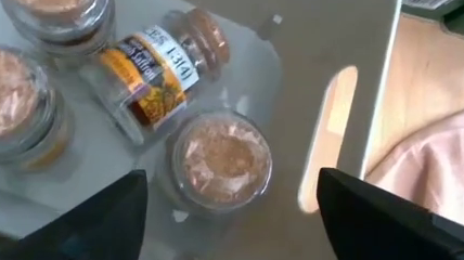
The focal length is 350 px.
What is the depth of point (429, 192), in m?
0.190
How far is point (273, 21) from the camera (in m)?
0.181
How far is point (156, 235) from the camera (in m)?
0.169
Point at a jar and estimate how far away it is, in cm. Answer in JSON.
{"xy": [149, 74], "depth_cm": 13.9}
